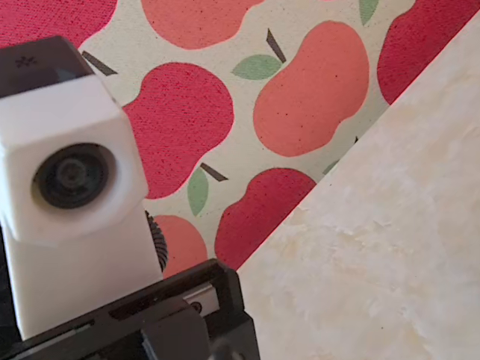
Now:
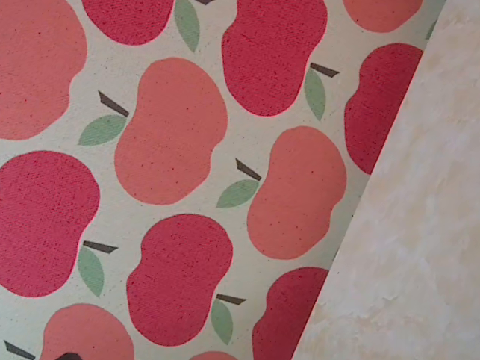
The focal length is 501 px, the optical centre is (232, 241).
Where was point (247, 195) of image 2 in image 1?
[266, 72]
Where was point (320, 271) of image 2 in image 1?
[307, 179]
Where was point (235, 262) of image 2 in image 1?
[230, 137]
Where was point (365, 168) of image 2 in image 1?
[387, 94]
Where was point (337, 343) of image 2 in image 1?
[311, 250]
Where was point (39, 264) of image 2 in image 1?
hidden
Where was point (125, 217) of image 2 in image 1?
[135, 43]
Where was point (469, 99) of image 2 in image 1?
out of view
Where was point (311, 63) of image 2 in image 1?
out of view
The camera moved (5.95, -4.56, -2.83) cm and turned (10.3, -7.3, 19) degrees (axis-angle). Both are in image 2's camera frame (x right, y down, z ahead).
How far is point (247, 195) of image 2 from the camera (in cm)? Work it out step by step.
Same point in image 1: (266, 72)
Lens distortion: small, but non-square pixels can throw off triangulation
Depth by eye ~ 72.2 cm
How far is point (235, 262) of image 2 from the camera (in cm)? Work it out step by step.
Same point in image 1: (230, 137)
Lens distortion: small, but non-square pixels can throw off triangulation
Depth by eye ~ 73.5 cm
